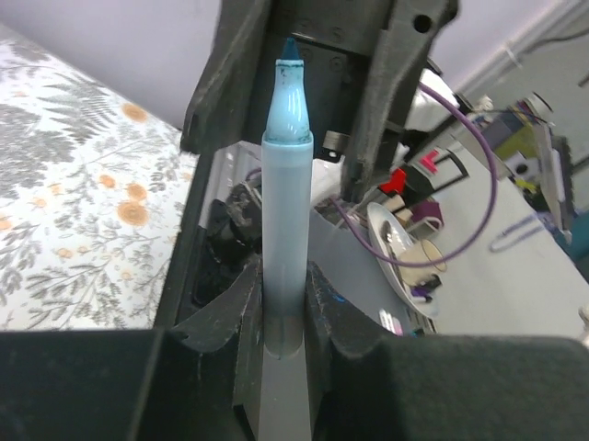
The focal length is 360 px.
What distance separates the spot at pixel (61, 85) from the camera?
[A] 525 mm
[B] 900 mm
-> [A]
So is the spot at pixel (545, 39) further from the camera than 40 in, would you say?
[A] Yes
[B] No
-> [B]
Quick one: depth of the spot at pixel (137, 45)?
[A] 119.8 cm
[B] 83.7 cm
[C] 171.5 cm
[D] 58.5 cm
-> [D]
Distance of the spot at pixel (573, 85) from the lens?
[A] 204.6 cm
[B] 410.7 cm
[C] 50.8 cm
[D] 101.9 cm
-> [A]
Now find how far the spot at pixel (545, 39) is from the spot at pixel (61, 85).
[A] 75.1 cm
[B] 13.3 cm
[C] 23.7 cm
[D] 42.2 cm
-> [A]
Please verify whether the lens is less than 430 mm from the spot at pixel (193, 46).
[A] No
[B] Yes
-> [A]
